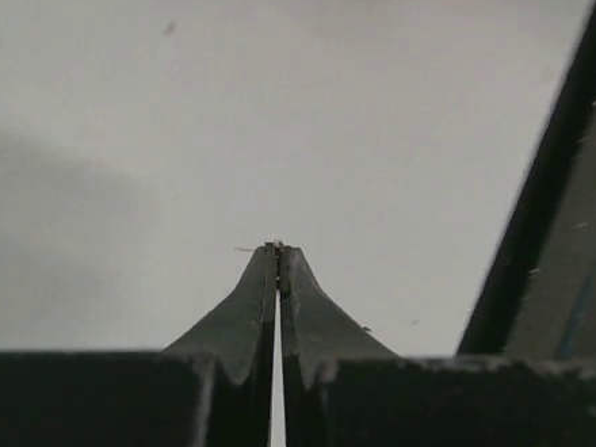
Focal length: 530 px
From the lens, the spot at (x=575, y=329) is about 16 in away.
The distance from the camera to the spot at (x=537, y=277) is 14 in.
Between the spot at (x=304, y=243) and the spot at (x=402, y=302), the distance is 3 in.
Of the pair the spot at (x=111, y=176) and the spot at (x=304, y=243), the one farther out is the spot at (x=304, y=243).
The distance from the camera to the spot at (x=402, y=302) is 12 in.
Measured from the camera, the spot at (x=60, y=347) is 9 in away.
As the crow flies, the spot at (x=111, y=176) to the spot at (x=537, y=277) is 11 in.
